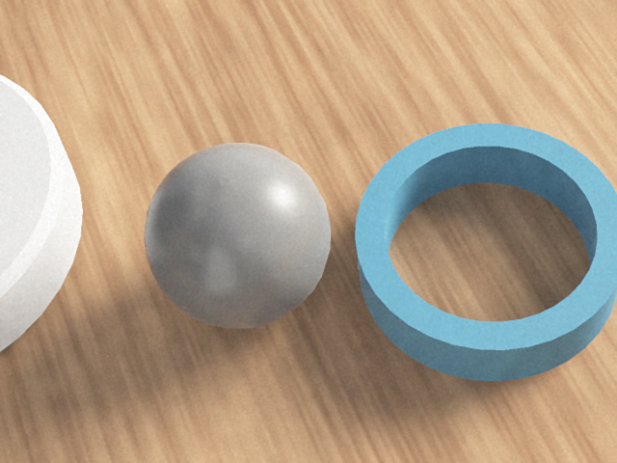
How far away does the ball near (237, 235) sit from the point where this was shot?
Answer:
Close to 38.5 cm.
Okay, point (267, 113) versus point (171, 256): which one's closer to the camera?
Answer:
Point (171, 256), it seems.
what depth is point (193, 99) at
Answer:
Estimated at 49.9 cm.
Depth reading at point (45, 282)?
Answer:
43.6 cm, roughly.
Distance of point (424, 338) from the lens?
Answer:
I'd estimate 40.3 cm.
